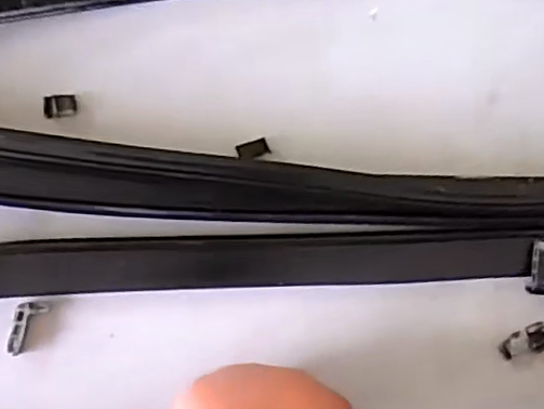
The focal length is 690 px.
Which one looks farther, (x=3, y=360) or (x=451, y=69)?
(x=451, y=69)

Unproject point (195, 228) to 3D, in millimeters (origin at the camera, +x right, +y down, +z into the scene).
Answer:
(-44, 14, 398)

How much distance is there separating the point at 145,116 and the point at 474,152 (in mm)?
193

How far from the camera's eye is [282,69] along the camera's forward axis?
40.0 centimetres

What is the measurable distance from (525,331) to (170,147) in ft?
0.777

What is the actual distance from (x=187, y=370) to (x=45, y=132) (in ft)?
0.501

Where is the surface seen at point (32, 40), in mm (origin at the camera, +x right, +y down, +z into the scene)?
(-129, -88, 386)

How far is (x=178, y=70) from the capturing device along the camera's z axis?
0.399 meters

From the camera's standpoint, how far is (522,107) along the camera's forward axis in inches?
16.79

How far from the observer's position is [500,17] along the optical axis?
425 mm

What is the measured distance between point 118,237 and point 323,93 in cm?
14.2

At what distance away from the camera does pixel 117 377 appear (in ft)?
1.253

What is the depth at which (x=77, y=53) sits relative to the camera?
0.393 metres

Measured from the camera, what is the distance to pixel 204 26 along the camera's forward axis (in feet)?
1.306

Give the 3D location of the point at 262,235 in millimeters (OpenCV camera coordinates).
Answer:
(-6, 18, 402)

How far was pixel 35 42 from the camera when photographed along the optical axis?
386 mm

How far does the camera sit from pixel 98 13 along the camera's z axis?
394mm

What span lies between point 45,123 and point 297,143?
14.0cm

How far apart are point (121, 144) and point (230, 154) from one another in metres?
0.061

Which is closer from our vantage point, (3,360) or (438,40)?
(3,360)
